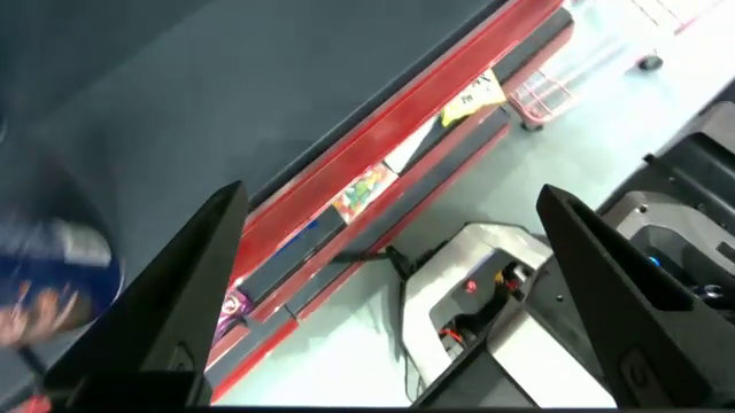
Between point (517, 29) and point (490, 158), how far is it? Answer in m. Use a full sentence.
A straight line from point (490, 158) to point (517, 29) would be 1.05 meters long.
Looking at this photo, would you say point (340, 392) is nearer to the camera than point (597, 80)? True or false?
True
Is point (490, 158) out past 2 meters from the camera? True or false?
False
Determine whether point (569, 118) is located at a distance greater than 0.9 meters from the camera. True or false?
True
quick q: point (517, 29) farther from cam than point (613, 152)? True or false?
False
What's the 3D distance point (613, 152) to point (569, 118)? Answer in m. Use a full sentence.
In the real scene, point (613, 152) and point (569, 118) are separated by 0.20 meters, point to point.
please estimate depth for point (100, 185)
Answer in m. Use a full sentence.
The distance between the lens and point (100, 185) is 0.25 meters.
